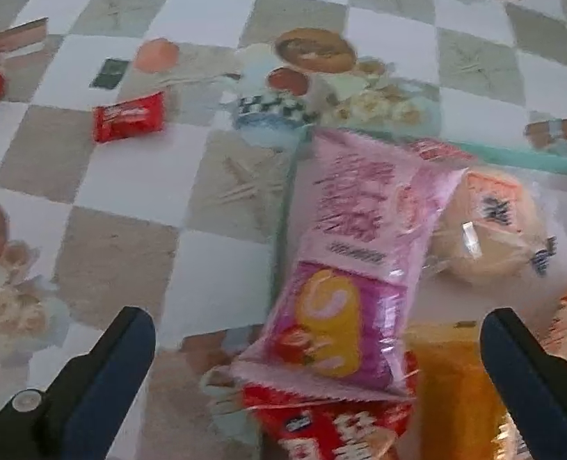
Question: Between the small red candy seen at x=128, y=117 and the pink snack bag seen at x=352, y=265, which is at greater depth?
Answer: small red candy

Question: Pick the nearer of the spot at pixel x=426, y=341 and the checkered desk seen at x=107, y=203.
Answer: spot at pixel x=426, y=341

Question: Is the spot at pixel x=474, y=17 nearer to the camera than the orange packet seen at x=463, y=433, or the other way round?
Answer: orange packet seen at x=463, y=433

